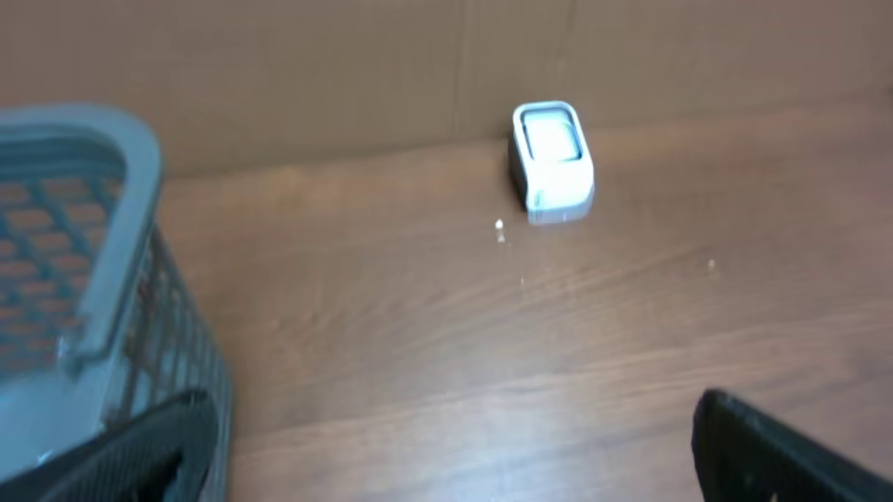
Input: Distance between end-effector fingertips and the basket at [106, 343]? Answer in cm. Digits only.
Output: 16.8
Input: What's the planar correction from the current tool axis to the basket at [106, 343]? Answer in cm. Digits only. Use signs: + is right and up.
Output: [-14.1, -4.4]
